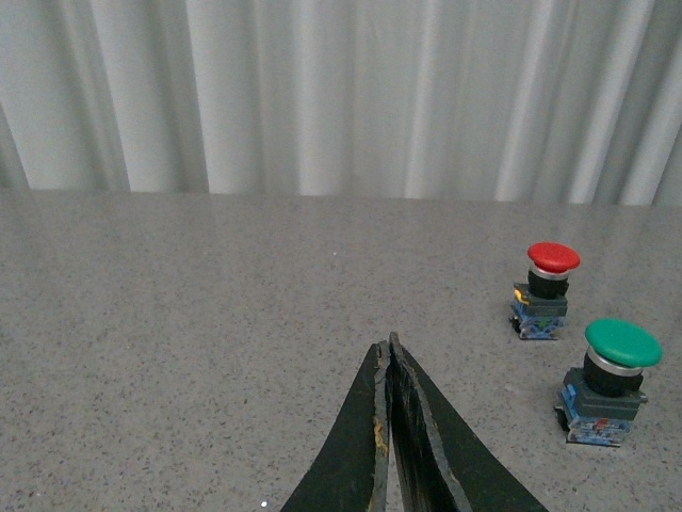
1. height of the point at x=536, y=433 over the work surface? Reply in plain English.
Its height is 0 millimeters.
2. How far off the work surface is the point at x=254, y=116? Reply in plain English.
It's 117 millimeters up.
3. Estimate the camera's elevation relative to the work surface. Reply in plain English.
It's 225 millimeters up.
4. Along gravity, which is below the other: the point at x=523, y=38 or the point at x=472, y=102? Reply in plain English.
It's the point at x=472, y=102.
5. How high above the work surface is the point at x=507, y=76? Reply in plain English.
Its height is 178 millimeters.
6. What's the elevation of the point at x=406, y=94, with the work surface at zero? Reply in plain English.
It's 152 millimeters up.
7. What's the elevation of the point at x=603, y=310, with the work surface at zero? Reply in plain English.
Its height is 0 millimeters.
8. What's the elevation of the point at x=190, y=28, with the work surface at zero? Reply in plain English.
It's 232 millimeters up.
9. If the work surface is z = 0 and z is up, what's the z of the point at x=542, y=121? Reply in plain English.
Its height is 120 millimeters.
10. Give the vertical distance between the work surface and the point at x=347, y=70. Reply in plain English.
Its height is 181 millimeters.
